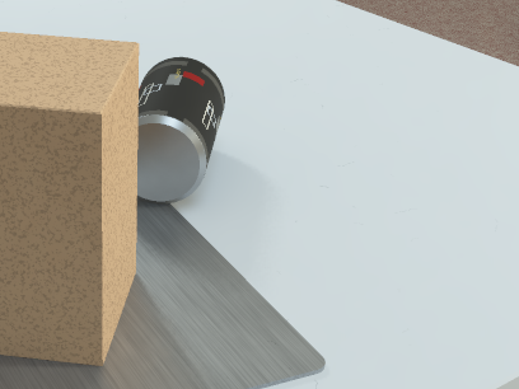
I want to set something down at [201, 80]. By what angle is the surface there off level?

about 33 deg

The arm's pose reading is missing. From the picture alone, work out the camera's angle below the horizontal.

about 26 deg

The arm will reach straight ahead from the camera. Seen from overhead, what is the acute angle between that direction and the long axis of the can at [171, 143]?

about 3 deg

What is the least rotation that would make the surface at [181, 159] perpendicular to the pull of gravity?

about 90 deg

